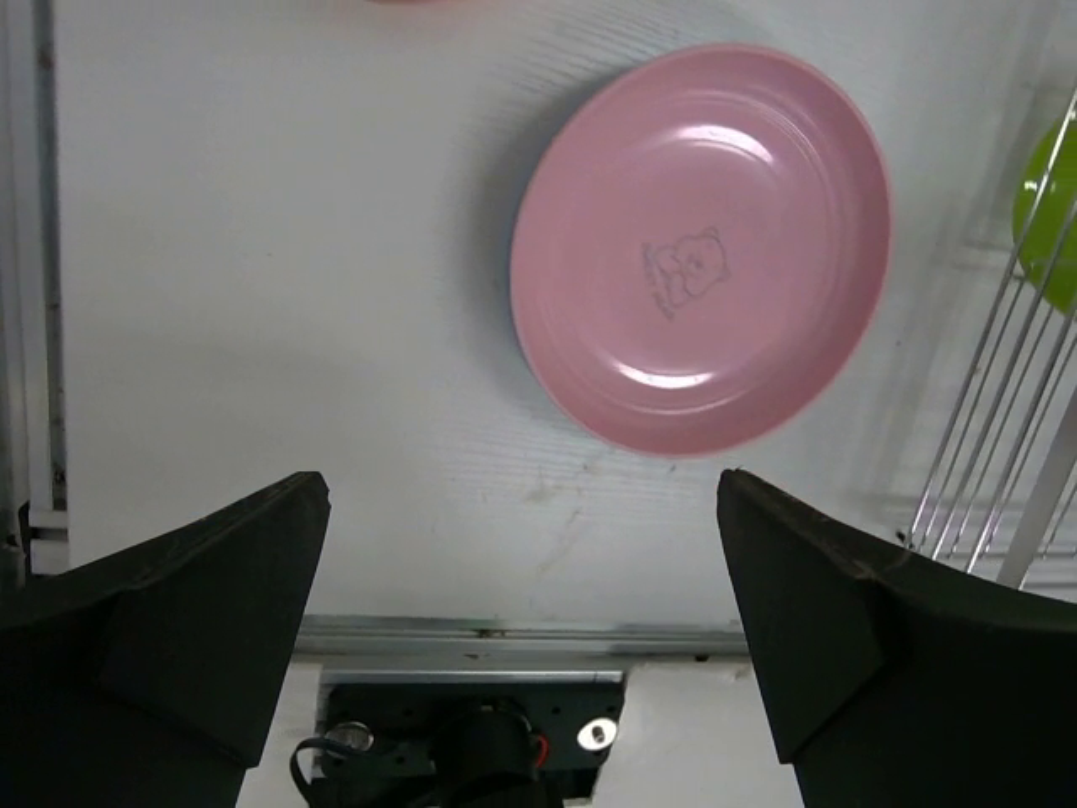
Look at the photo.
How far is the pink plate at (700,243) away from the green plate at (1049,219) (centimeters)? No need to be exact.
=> Somewhere around 19 cm.
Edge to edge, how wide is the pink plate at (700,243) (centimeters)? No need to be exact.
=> Somewhere near 20 cm.
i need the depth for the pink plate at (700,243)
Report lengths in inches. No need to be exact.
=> The camera is 14 in from the pink plate at (700,243).
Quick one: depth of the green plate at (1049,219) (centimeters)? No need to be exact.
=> About 35 cm.
